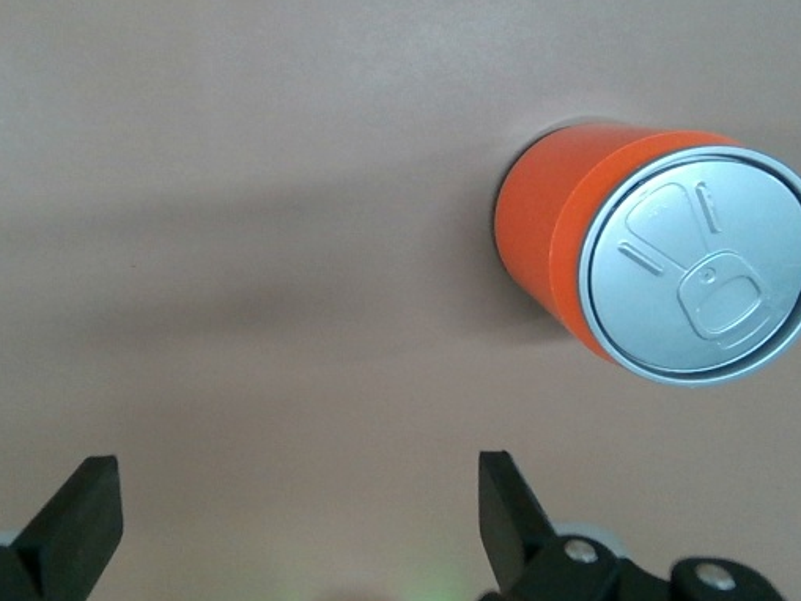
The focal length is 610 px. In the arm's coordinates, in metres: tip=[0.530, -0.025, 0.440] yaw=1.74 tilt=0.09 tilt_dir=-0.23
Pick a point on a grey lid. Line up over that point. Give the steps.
Grey lid: pixel (705, 266)
Where the gripper would land: (341, 210)
Error right in the picture ≈ 0.244 m
Error up in the picture ≈ -0.007 m
Picture right, in the arm's axes = (cos(yaw), sin(yaw)) = (cos(1.74), sin(1.74)) = (-0.168, 0.986)
Picture up, in the arm's axes = (-sin(yaw), cos(yaw)) = (-0.986, -0.168)
Move = error right · picture right + error up · picture up = 0.244 · (-0.168, 0.986) + (-0.007) · (-0.986, -0.168) = (-0.034, 0.242) m
Goal = tip + move = (0.530, -0.025) + (-0.034, 0.242) = (0.496, 0.217) m
Length of the move = √((-0.034)² + 0.242²) = 0.244 m
Lined up to begin with (within 0.02 m)? 0.244 ≥ 0.02, so no
